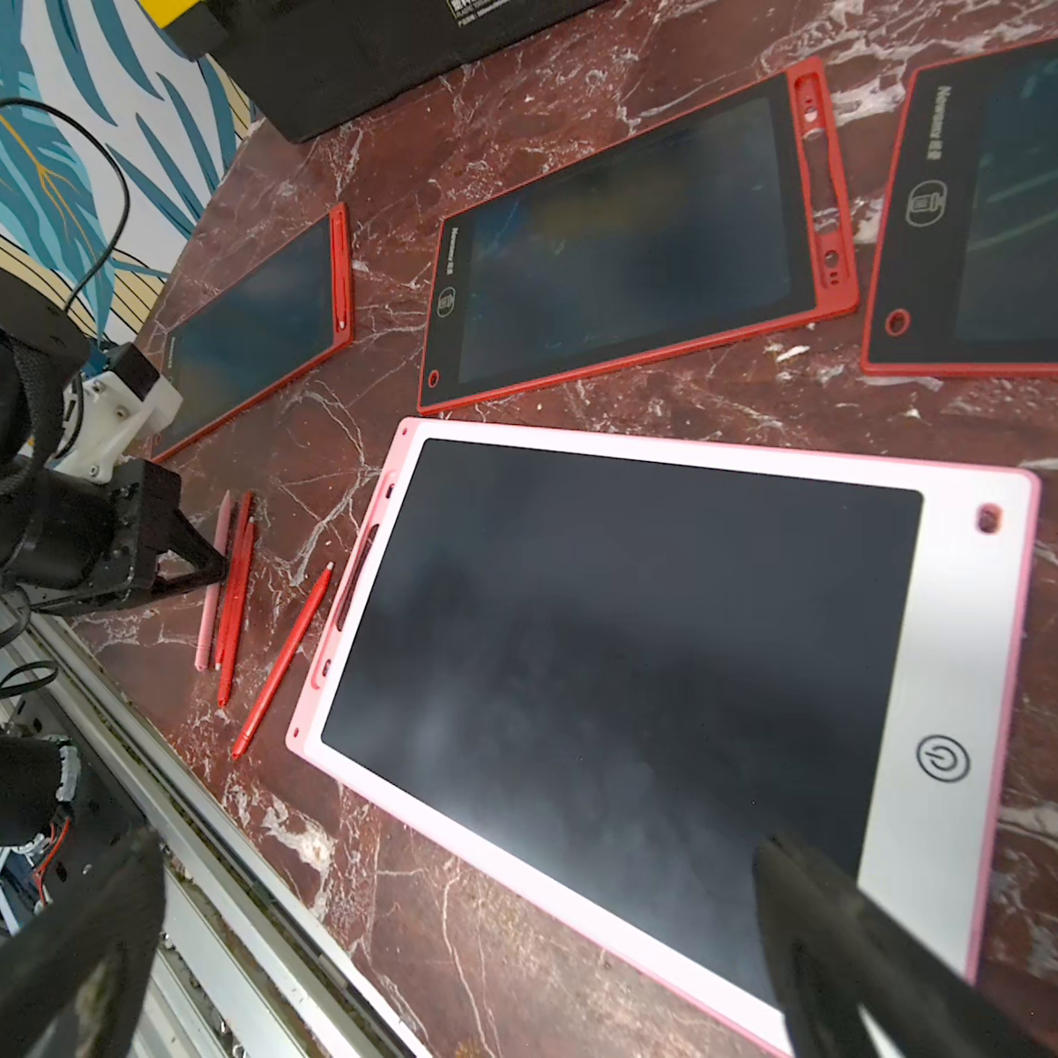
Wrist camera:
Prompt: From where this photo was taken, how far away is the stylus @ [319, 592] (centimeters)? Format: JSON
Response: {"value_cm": 35.2}

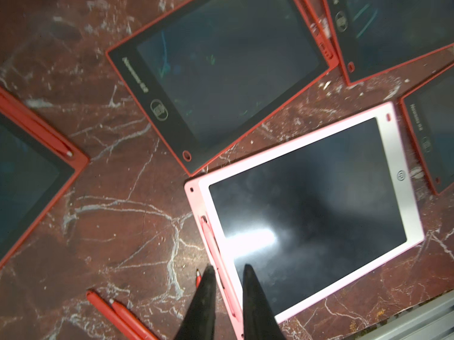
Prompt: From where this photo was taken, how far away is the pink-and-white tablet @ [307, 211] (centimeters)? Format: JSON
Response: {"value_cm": 24.5}

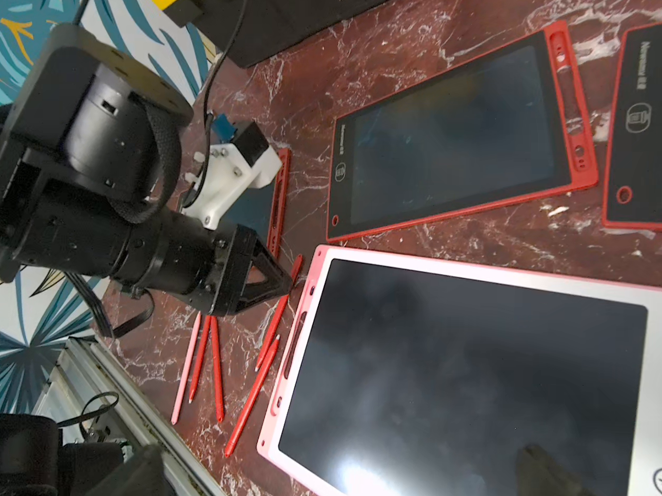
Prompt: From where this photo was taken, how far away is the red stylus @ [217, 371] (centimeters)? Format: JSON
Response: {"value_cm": 38.2}

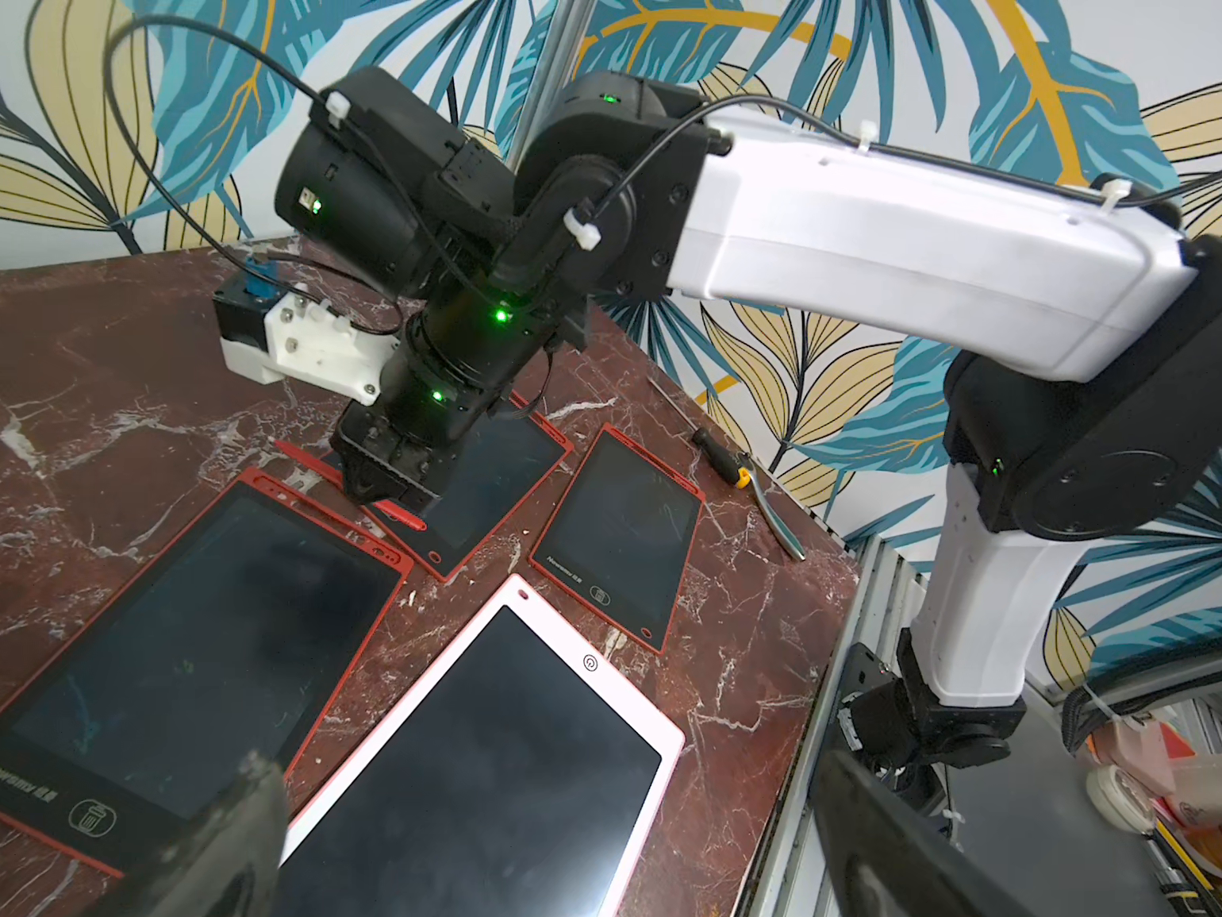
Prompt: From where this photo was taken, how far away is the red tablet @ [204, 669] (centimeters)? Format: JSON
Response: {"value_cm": 32.3}

